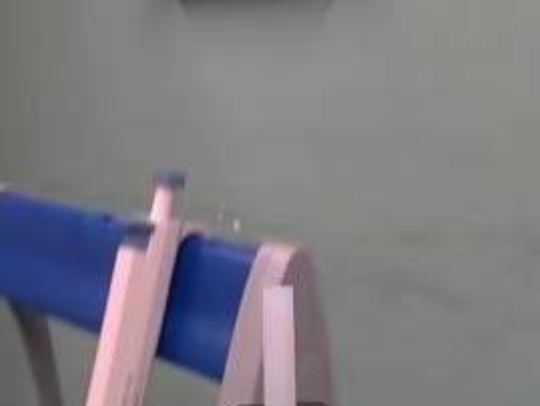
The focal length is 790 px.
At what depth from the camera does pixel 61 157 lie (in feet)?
3.629

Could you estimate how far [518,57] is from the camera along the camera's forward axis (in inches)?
27.41

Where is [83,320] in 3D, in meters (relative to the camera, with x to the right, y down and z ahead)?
(-0.113, 0.071, 0.482)

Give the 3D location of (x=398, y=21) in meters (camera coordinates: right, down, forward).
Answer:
(0.124, -0.177, 0.763)

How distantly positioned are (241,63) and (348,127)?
159 mm

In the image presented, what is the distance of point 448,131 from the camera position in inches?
29.26

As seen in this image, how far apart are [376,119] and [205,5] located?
0.868ft

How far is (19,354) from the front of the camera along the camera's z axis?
121.6 centimetres

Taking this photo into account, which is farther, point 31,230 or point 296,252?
point 31,230

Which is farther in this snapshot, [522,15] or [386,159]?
[386,159]

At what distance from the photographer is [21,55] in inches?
45.10

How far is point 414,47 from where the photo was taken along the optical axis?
29.76 inches

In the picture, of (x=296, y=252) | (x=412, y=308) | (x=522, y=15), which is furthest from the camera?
(x=412, y=308)

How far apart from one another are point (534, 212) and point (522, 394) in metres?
0.164

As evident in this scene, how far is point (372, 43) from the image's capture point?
0.783 metres

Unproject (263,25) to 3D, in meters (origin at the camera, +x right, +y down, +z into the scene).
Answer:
(-0.007, -0.197, 0.862)

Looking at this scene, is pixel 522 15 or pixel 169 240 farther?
pixel 522 15

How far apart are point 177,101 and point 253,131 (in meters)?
0.124

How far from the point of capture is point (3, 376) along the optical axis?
4.112ft

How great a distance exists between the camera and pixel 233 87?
35.33 inches

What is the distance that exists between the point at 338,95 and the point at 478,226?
0.639 feet

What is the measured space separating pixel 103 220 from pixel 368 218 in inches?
14.84

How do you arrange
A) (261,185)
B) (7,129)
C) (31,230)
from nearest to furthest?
(31,230)
(261,185)
(7,129)
